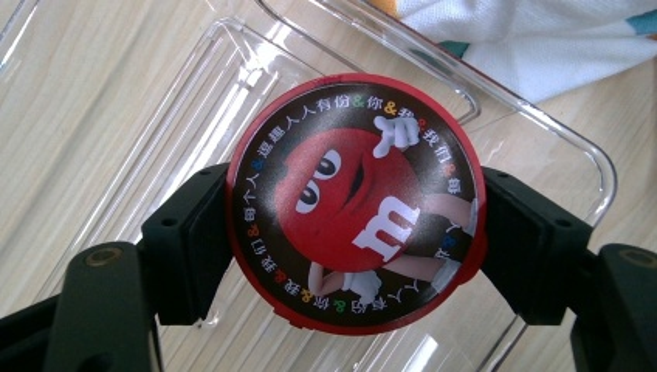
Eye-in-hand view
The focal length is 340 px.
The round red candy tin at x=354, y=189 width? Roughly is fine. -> 6 centimetres
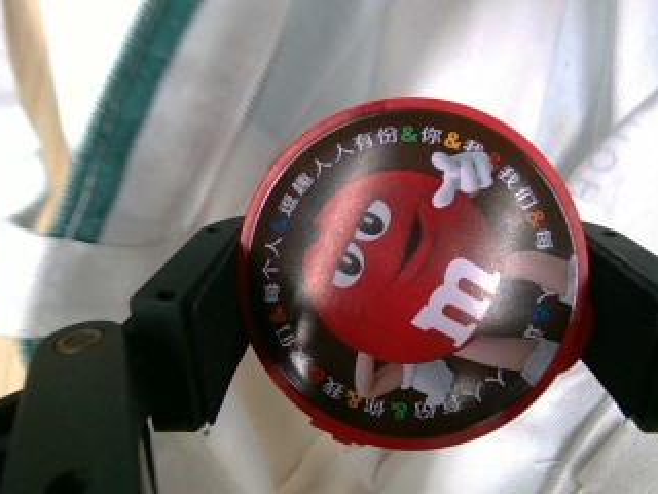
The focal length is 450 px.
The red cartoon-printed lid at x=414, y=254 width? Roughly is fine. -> 6 centimetres
